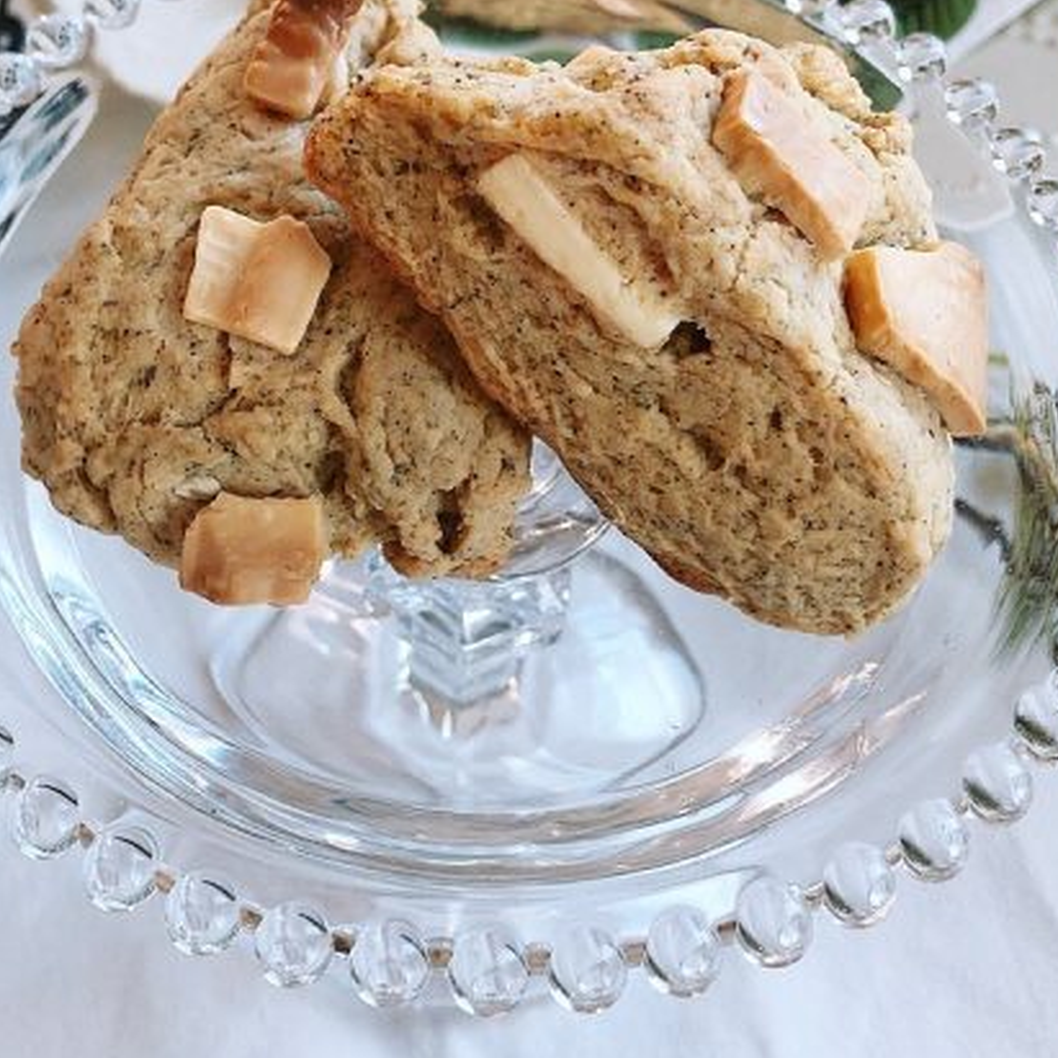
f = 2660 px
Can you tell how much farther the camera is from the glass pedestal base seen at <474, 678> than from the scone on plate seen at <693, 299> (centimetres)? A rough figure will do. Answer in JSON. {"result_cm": 12}
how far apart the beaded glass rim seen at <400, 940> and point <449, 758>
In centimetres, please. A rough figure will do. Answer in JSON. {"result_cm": 9}
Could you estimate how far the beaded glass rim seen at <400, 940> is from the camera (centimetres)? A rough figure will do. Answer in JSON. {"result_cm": 37}
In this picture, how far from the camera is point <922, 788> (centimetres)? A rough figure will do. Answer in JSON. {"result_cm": 39}
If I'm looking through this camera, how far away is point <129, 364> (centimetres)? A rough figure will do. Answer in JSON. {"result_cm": 40}
